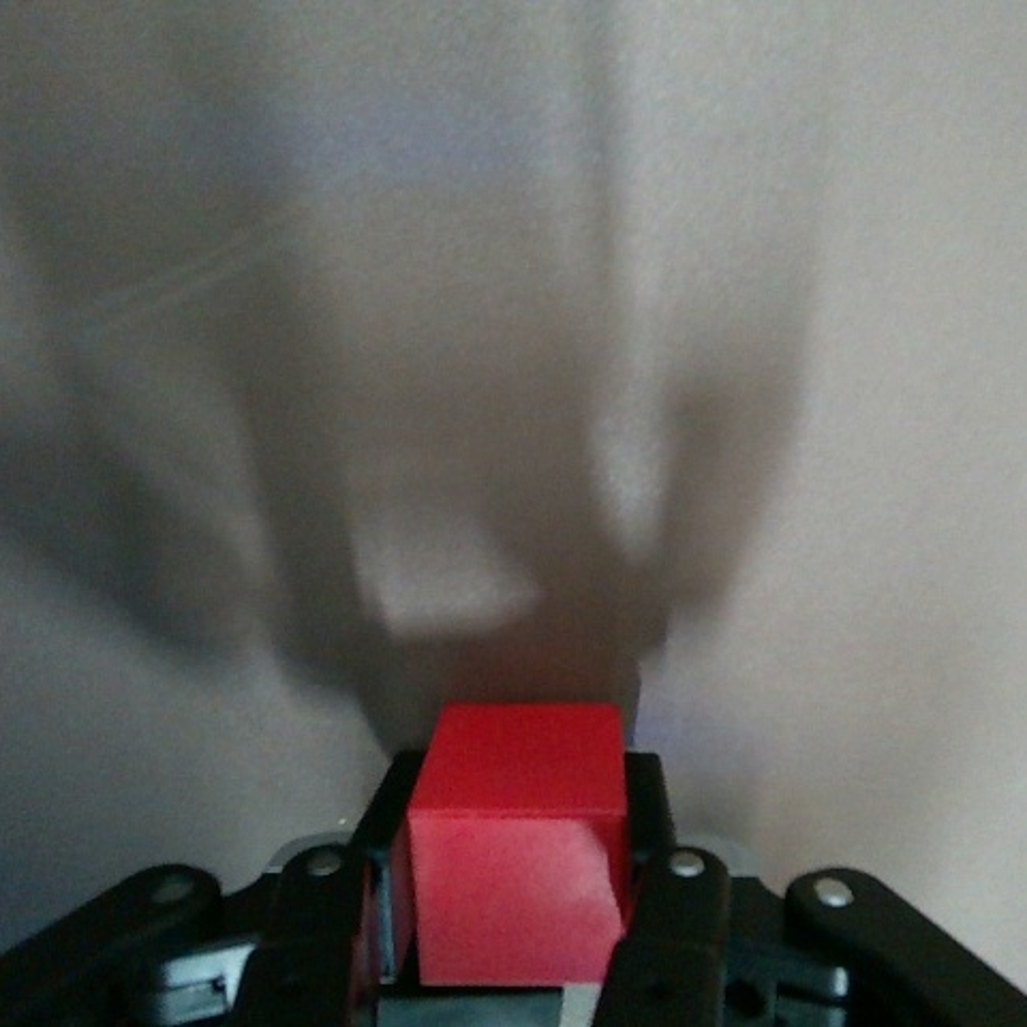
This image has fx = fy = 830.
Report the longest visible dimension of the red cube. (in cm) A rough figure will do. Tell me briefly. The span of the red cube along its longest direction is 5 cm.
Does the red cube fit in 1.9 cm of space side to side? no
